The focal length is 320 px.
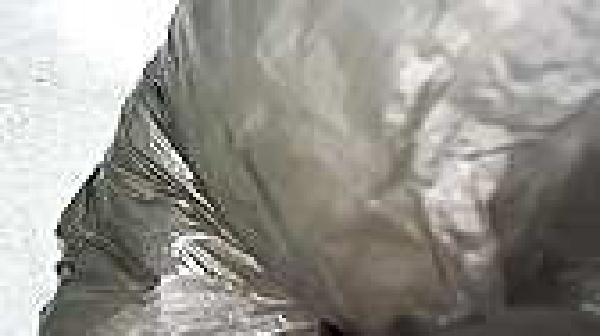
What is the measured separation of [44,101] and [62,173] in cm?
13.3

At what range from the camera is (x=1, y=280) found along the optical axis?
22.73 inches

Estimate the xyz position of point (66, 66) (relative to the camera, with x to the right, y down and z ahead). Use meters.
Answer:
(-0.431, -0.188, 0.596)

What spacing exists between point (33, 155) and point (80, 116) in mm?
105

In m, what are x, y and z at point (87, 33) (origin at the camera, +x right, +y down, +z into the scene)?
(-0.391, -0.247, 0.595)

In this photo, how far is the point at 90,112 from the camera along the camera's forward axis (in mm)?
613

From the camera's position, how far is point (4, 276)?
579mm

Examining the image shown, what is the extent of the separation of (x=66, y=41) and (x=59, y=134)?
6.67 inches

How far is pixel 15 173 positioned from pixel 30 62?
200 millimetres

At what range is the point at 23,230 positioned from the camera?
0.59 meters

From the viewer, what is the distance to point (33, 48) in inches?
22.55

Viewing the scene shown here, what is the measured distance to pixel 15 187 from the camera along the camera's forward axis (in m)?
0.58

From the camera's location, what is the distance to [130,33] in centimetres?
61.7

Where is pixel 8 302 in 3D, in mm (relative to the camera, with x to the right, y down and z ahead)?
(-523, 241, 582)

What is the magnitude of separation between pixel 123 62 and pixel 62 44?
10.0 cm

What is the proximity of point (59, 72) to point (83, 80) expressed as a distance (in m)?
0.04

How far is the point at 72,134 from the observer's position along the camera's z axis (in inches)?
23.86

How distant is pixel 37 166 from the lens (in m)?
0.59
